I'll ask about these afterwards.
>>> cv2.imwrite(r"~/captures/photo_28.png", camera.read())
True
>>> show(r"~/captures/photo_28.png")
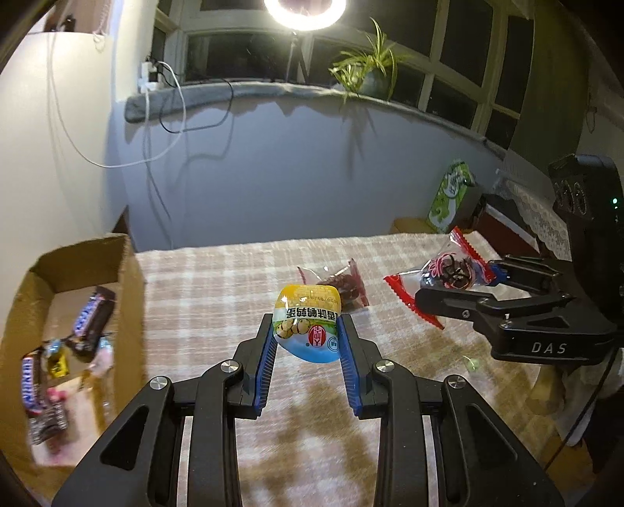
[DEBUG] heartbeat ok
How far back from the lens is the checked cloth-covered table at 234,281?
260 mm
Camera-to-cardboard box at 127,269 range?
173 mm
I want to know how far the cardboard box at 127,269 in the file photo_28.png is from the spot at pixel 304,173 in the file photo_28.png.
605 mm
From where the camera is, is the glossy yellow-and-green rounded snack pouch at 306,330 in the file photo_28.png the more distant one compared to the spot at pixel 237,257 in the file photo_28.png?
Nope
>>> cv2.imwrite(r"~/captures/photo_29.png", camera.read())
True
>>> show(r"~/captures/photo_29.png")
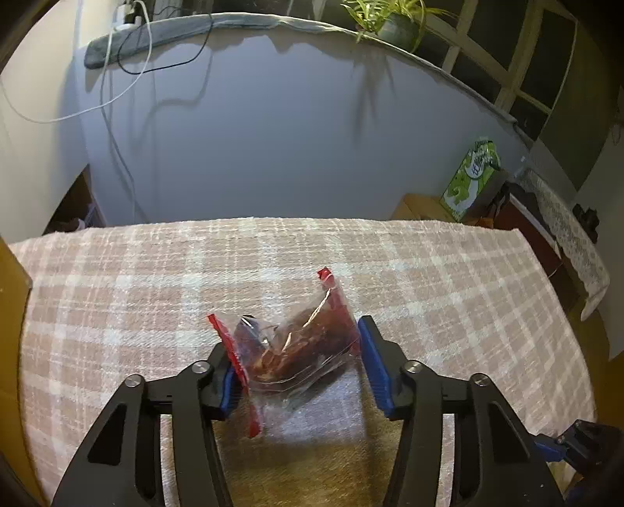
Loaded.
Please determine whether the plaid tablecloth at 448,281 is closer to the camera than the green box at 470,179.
Yep
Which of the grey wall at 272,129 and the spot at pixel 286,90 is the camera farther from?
The grey wall at 272,129
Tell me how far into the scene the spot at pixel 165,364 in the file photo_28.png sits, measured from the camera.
173 mm
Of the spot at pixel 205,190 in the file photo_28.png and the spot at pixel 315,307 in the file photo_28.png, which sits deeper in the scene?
The spot at pixel 205,190 in the file photo_28.png
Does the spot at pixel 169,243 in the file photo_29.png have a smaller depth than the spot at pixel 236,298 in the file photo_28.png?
Yep
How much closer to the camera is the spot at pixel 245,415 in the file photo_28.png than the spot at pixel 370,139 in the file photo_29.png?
501 mm
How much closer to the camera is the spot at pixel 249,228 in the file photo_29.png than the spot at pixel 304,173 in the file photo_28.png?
522 mm
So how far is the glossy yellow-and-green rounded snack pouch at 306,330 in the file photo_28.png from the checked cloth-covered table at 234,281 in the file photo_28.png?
175 mm
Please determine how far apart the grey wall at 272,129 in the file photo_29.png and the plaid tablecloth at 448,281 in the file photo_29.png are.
492 mm
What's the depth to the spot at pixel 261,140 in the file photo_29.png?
511 mm
